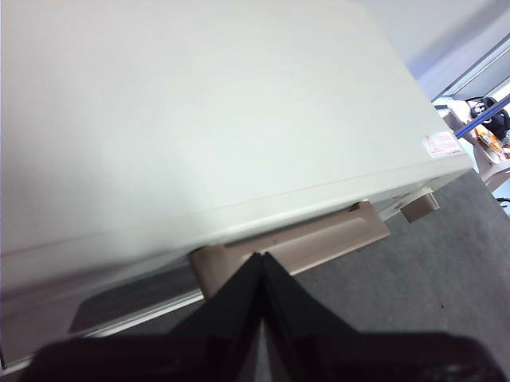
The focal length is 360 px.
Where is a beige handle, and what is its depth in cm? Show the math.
Position in the image: (303, 242)
Opposite edges: (284, 227), (297, 273)
Apparent size = √((297 − 284)² + (273 − 227)²) = 48 px
Physical size ≈ 2.5 cm
Distance from the camera = focal length × physical size / apparent size = 360 × 2.5 / 48 = 18.8 cm
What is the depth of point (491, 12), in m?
1.018
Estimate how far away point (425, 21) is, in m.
0.884
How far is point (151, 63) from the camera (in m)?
0.196
